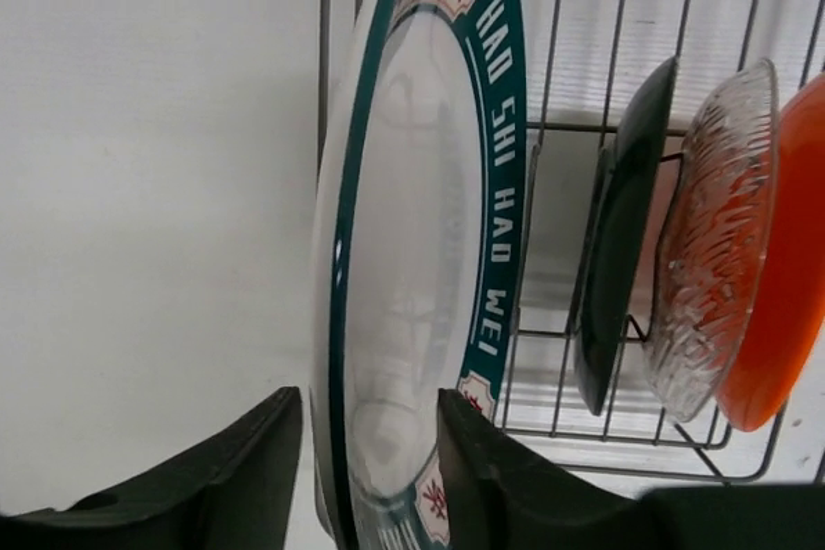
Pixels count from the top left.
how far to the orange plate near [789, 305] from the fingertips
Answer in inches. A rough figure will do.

Approx. 6 in.

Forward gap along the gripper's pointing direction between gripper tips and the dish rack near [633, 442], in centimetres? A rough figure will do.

Approx. 8 cm.

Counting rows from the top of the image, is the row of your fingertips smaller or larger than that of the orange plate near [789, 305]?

Larger.

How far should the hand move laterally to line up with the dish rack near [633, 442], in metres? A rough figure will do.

Right: 0.16 m.

